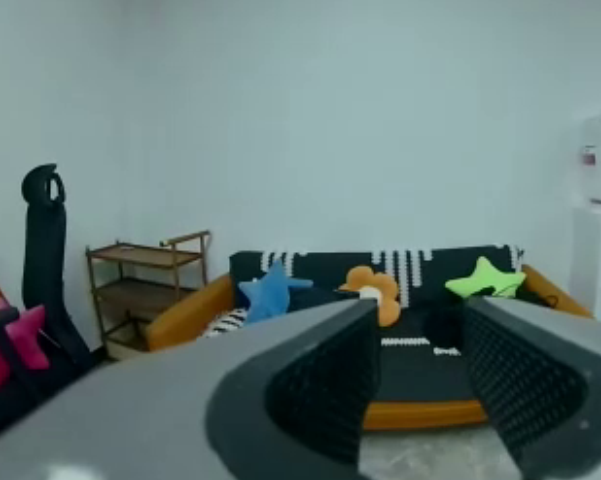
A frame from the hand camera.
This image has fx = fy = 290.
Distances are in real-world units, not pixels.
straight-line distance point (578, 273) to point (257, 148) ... 1.85 meters.
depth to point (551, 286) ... 0.97 meters.
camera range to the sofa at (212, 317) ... 1.49 meters.
